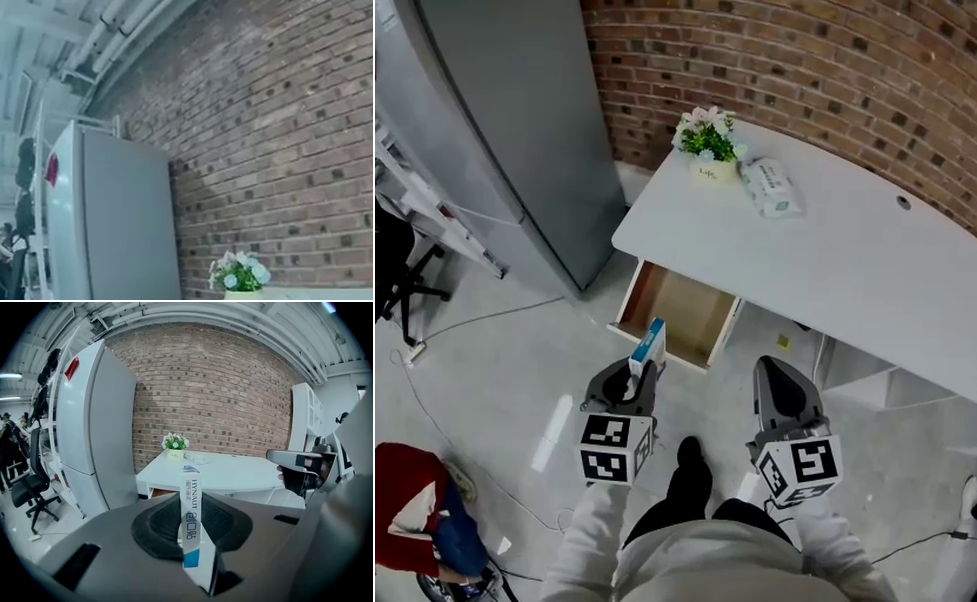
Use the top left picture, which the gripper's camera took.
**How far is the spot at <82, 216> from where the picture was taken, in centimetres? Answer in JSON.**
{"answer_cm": 71.1}

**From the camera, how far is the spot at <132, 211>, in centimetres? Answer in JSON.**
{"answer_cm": 88.0}

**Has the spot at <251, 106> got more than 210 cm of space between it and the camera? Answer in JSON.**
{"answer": false}

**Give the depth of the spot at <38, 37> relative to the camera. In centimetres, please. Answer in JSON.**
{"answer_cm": 166.8}

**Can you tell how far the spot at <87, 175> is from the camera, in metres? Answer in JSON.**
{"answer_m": 0.788}

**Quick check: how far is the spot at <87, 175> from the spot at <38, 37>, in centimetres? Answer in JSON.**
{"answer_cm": 172.8}

